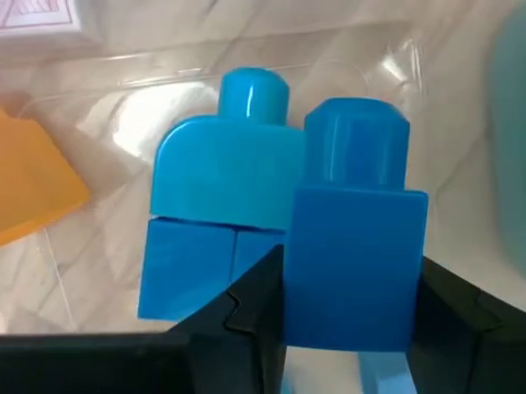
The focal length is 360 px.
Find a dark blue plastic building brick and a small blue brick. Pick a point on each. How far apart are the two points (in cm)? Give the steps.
Dark blue plastic building brick: pixel (354, 251), depth ≈ 8.0 cm
Small blue brick: pixel (189, 258), depth ≈ 13.2 cm
Difference in the image plane ≈ 5.6 cm
Depth difference = 13.2 − 8.0 = 5.2 cm
Distance = √(difference in the image plane² + depth difference²) = √(5.6² + 5.2²) = 7.6 cm
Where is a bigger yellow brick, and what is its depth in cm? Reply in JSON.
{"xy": [22, 187], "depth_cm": 11.6}
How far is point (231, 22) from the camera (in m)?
0.15
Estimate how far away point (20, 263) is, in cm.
15.4
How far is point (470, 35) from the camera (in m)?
0.17
